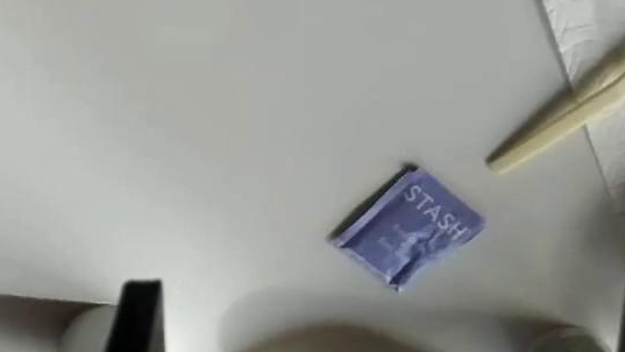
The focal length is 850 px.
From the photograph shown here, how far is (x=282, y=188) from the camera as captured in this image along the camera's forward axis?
53.7cm

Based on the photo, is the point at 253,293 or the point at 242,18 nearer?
the point at 242,18

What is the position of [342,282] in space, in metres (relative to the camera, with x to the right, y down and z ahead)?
(0.020, 0.072, 0.574)

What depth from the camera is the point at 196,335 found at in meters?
0.59

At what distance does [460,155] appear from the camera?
0.53 metres

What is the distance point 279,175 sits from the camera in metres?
0.53

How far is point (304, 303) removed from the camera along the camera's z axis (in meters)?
0.58

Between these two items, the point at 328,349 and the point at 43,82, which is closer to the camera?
the point at 43,82

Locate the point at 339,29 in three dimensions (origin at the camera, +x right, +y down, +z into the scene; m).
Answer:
(0.014, -0.082, 0.486)

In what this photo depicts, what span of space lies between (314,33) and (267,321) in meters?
0.21

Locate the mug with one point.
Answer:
(85, 344)

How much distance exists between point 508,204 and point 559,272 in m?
0.07

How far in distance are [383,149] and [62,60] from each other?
0.652 feet

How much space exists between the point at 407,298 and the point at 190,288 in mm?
147

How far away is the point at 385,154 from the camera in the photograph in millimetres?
526

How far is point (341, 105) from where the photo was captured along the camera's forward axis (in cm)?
51.0

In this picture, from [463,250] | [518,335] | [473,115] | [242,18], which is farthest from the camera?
[518,335]

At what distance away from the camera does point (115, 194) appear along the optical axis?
0.54 meters
